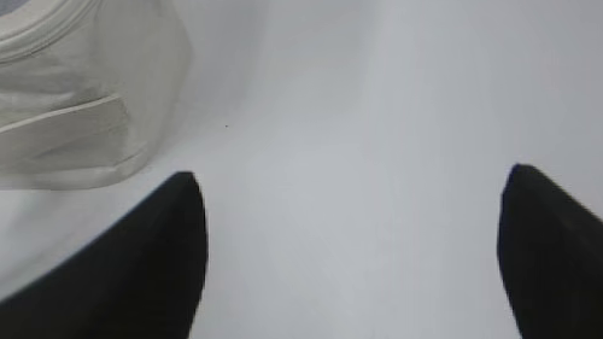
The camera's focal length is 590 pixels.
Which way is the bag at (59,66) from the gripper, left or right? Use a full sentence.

To bring the tool in line with the bag at (59,66), nudge it left.

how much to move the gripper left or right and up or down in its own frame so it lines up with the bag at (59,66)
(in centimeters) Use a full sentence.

Aligning the claw with the bag at (59,66) in the gripper's own frame takes 13.7 cm left and 3.2 cm down.

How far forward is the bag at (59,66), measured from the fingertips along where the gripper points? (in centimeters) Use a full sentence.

In the pointing direction, the distance still to close between the jaws and the bag at (59,66) is 16.6 cm.

